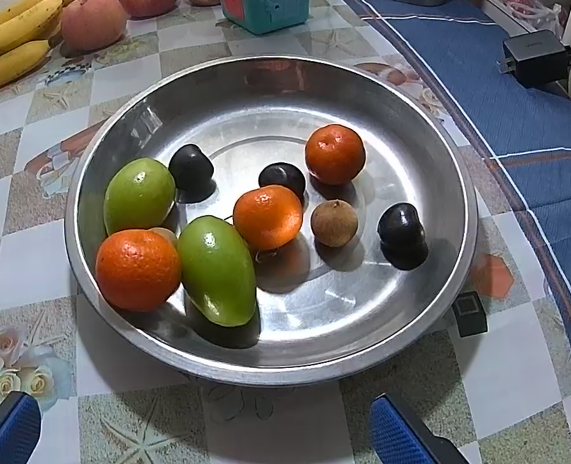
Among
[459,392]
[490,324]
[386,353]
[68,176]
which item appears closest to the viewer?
[386,353]

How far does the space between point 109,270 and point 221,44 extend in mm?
275

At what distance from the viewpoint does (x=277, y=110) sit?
280 mm

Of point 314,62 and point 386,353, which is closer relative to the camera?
point 386,353

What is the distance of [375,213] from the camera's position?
0.763 feet

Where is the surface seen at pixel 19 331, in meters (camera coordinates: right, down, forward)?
(-0.155, 0.056, 0.185)

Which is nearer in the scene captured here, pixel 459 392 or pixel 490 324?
pixel 459 392

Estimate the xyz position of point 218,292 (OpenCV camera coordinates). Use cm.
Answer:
(-3.0, 2.7, 17.4)

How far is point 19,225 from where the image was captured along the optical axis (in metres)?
0.229

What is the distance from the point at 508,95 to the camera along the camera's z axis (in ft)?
1.042

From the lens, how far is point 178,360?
0.150 meters

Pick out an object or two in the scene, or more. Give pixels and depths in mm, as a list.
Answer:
- metal dish (427,152): 236 mm
- brown longan (335,222): 203 mm
- small dark plums (403,235): 204 mm

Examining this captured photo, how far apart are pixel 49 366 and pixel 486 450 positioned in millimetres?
238

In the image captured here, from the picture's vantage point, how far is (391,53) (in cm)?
33.7

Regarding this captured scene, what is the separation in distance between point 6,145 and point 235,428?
302 millimetres

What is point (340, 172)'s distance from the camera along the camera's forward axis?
0.739ft

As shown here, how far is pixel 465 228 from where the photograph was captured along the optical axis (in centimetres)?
19.0

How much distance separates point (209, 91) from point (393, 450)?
256 mm
